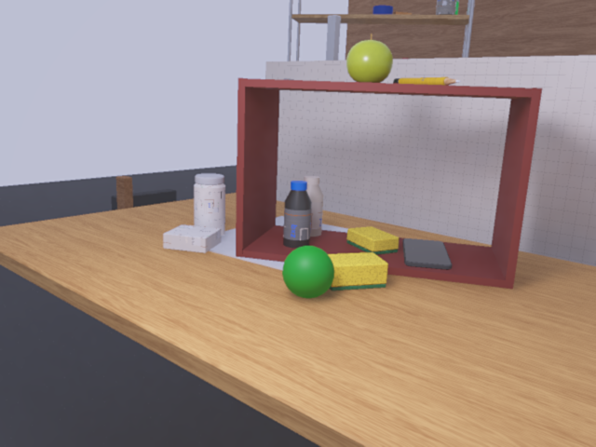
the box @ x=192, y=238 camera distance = 0.917 m.
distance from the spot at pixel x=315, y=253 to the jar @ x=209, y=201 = 0.345 m.
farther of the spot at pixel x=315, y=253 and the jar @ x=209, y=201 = The jar @ x=209, y=201.
